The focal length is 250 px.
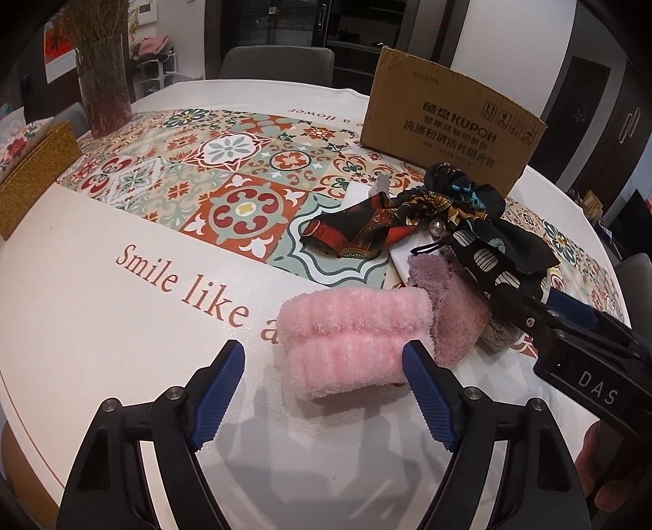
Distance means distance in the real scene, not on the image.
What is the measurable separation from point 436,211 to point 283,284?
14.4cm

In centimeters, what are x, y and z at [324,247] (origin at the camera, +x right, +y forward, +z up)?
(0.1, 20.5, 2.5)

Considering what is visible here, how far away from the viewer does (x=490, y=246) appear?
150 mm

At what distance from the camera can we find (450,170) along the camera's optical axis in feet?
0.680

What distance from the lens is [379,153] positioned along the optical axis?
0.315 metres

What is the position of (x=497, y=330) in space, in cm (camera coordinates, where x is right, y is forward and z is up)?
(13.1, 15.2, -4.0)

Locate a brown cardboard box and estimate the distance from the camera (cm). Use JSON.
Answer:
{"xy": [448, 135], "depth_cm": 25.2}

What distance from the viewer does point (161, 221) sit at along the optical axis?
0.203 metres

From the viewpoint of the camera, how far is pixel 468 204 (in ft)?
0.611

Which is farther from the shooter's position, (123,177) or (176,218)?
(123,177)

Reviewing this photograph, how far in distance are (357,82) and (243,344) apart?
3493mm

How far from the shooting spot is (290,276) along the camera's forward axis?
7.31 inches

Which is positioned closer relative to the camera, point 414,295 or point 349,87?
point 414,295

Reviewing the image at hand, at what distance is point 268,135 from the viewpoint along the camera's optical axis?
1.024 ft

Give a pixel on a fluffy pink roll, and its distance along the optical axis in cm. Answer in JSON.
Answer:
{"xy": [351, 343], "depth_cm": 11.2}

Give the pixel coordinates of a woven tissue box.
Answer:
(33, 175)

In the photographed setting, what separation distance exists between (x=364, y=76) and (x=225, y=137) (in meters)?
3.213

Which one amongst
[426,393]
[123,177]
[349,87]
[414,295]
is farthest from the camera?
[349,87]

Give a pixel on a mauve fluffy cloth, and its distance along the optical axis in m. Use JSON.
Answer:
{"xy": [452, 302], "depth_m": 0.154}

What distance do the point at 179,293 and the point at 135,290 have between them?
4.3 cm

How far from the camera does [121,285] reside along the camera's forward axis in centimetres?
16.0
